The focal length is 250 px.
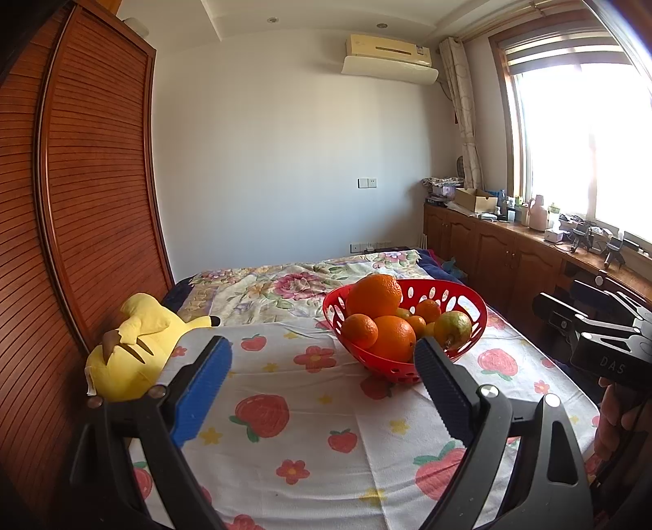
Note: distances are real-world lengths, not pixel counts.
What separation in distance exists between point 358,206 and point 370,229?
0.830ft

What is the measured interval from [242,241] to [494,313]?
6.724ft

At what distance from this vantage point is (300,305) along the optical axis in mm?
1097

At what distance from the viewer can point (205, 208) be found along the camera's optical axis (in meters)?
1.976

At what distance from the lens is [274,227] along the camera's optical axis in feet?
7.044

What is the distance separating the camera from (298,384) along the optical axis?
34.4 centimetres

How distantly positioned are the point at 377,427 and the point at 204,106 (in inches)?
93.35

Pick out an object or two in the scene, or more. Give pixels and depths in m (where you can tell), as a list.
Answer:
- green-yellow pear-like fruit (453, 324): 0.293 m
- brown louvred wooden wardrobe (94, 196)

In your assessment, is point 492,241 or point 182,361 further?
point 492,241

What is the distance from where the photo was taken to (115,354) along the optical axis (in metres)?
0.412

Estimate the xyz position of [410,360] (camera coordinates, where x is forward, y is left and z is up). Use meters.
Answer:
(0.322, -0.122, -0.126)

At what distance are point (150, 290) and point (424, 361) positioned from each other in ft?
4.000

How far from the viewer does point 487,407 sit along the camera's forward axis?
0.198 feet

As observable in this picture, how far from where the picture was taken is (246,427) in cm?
26.8

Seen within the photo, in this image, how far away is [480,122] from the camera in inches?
62.88

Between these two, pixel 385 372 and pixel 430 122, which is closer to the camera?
pixel 385 372

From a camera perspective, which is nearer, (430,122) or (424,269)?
(424,269)

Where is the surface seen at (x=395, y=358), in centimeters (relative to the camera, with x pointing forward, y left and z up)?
(30.3, -9.3, -11.3)
